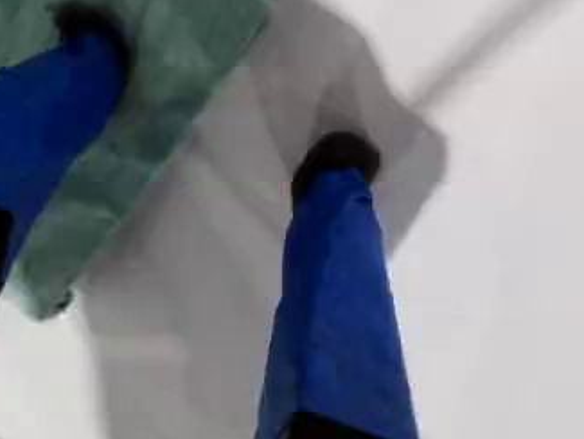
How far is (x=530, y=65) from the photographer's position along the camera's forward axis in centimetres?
18.6

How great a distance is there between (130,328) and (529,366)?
0.119 m

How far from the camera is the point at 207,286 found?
252mm

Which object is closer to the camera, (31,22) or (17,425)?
(31,22)

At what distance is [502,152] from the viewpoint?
19.7 centimetres

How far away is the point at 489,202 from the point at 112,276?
116 mm

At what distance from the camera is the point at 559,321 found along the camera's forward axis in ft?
0.696

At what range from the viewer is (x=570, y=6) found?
0.583 ft

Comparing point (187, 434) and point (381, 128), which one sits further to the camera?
point (187, 434)

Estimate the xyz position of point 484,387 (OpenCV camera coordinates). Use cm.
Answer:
(5.0, 4.4, 22.9)

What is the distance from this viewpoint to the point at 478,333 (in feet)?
0.727

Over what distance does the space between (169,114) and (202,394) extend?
97 mm

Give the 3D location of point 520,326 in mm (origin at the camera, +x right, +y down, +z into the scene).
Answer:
(56, 26, 216)

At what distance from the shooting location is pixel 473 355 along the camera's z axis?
0.225 meters

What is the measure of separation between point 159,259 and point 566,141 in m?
0.119

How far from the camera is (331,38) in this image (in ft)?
0.648

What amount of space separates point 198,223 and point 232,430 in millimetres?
74

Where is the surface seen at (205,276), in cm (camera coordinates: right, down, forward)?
(-2.5, 1.6, 25.0)

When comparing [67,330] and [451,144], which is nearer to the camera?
[451,144]

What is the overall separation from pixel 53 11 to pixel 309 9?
0.068 metres

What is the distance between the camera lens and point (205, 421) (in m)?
0.277
